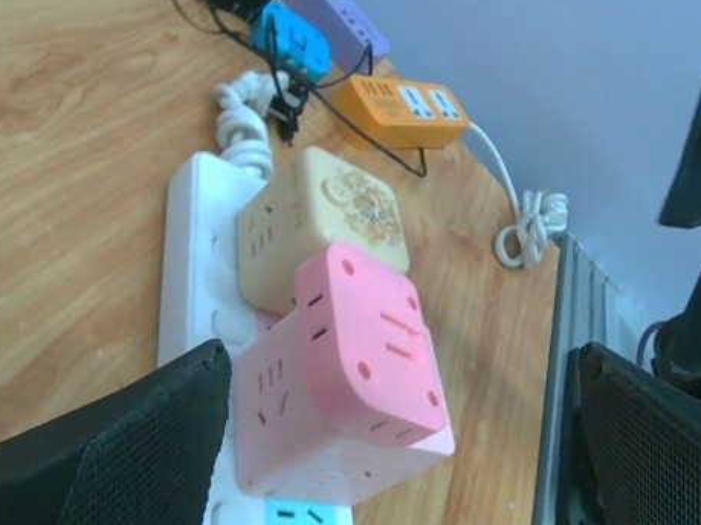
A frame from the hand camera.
Is it the beige cube seen at (333,223) or the pink cube seen at (348,368) that's farther from the camera?

the beige cube

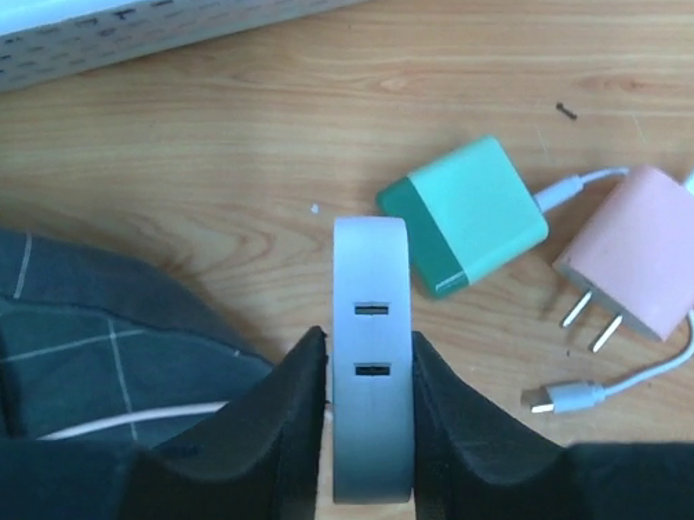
Is it the white USB charger seen at (370,264) or the green adapter seen at (464,215) that's farther from the camera?

the green adapter

